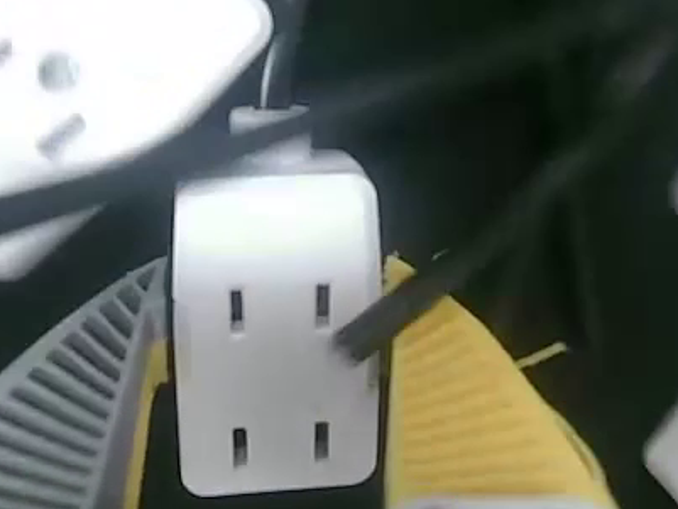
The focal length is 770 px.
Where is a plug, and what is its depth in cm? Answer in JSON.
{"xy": [274, 234], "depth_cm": 11.9}
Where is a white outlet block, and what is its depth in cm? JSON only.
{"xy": [90, 36], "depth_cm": 11.7}
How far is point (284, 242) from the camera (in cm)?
11.9
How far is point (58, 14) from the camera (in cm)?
11.6
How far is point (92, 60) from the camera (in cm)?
11.8
